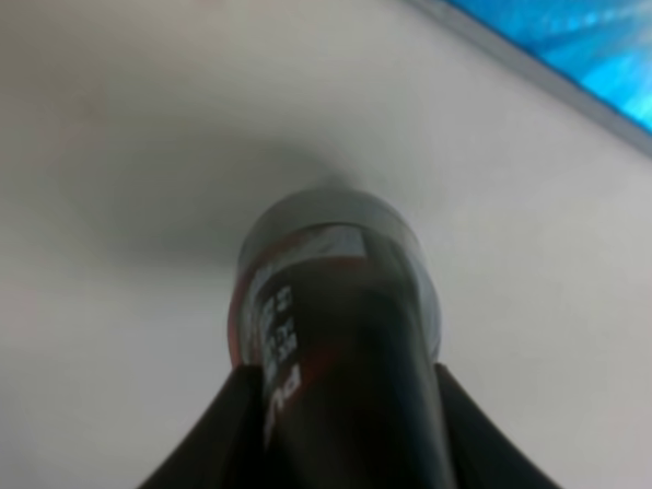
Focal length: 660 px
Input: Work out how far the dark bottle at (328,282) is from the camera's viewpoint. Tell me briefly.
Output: About 115 millimeters from the camera.
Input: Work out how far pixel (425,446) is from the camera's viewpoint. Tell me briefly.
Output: About 90 millimeters from the camera.
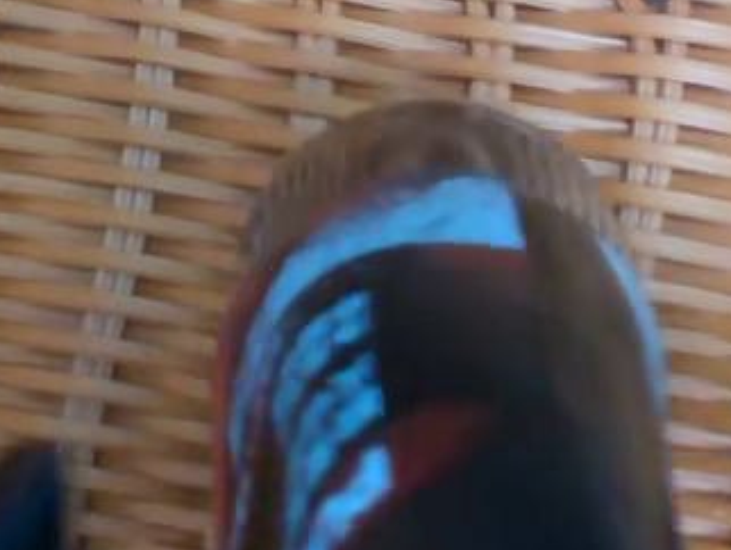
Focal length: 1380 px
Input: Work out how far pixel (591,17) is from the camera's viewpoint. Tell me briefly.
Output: About 178 millimeters from the camera.
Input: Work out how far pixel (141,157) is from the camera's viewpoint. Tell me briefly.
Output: About 183 millimeters from the camera.
